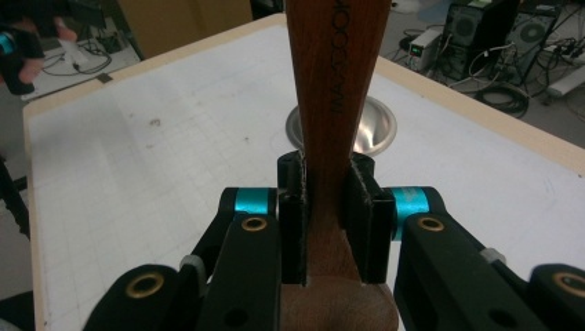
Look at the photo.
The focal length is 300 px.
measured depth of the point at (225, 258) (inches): 2.2
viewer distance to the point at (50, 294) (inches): 11.0
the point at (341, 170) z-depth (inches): 3.4
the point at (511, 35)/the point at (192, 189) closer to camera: point at (192, 189)
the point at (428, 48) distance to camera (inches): 60.6
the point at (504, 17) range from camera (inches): 55.9
